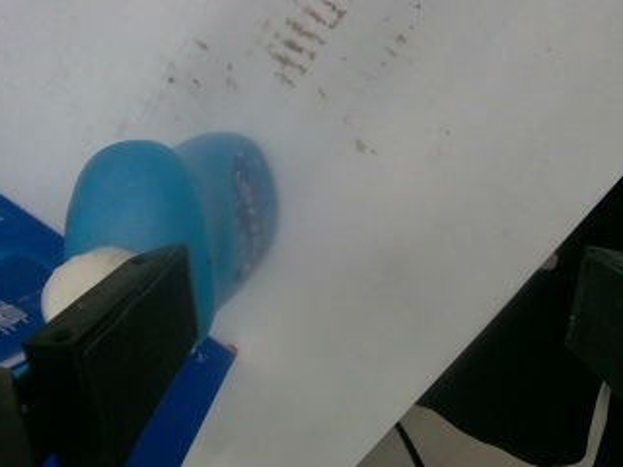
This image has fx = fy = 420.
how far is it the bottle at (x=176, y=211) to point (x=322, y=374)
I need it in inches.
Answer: 9.1 in
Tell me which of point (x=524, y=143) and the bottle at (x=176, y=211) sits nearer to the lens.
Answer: the bottle at (x=176, y=211)
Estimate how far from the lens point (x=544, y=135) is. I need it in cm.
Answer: 28.5 cm
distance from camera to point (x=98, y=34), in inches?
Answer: 11.5 in
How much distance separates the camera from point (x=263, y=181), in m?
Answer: 0.308 m
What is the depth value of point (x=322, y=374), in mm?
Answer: 343 mm
